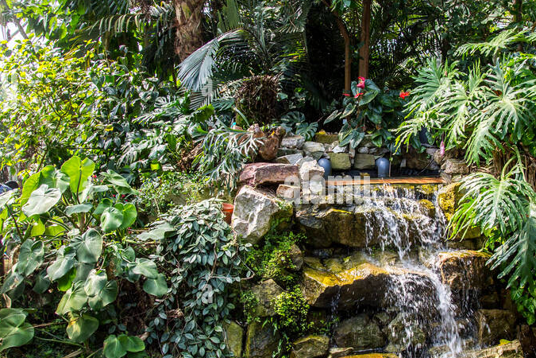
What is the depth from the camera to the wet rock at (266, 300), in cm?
481.2
